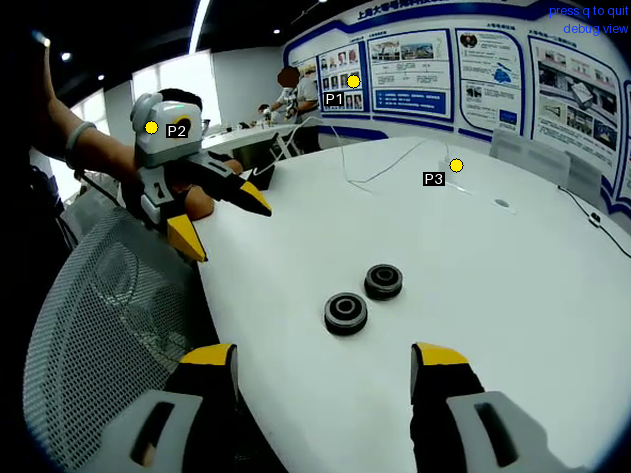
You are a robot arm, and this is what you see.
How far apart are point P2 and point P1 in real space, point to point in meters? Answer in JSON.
{"value_m": 3.16}
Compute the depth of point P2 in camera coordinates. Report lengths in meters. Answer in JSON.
{"value_m": 0.16}
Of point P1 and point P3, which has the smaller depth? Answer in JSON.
{"value": "point P3"}
